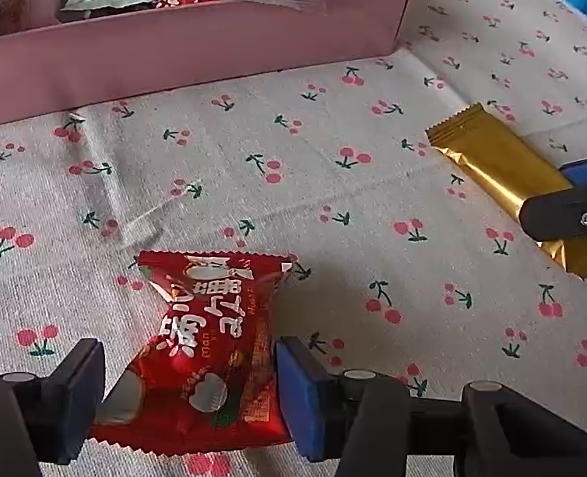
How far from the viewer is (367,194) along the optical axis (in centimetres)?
24.3

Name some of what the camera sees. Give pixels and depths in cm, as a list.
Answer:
- gold bar (504, 177): 24.3 cm
- pink box (161, 53): 24.6 cm
- red snack packet (204, 348): 14.7 cm

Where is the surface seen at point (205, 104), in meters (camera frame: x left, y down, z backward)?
(0.040, -0.063, -0.264)

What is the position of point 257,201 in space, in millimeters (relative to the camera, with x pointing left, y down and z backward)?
(14, -15, -230)

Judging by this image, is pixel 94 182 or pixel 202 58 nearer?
pixel 94 182

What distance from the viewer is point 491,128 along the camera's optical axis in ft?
0.853

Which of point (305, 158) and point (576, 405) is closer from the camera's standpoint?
point (576, 405)

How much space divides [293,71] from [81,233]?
5.82 inches

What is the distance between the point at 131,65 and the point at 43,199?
3.00 inches

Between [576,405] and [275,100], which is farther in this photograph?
[275,100]

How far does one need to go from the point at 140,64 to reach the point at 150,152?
0.043m

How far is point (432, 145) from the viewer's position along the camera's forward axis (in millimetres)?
261

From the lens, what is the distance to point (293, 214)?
229 millimetres

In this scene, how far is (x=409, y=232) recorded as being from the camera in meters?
0.235

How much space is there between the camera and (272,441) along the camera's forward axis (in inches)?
5.55

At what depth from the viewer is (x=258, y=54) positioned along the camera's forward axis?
0.275 m

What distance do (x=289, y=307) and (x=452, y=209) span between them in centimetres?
9.2

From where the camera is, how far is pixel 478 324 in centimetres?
21.1
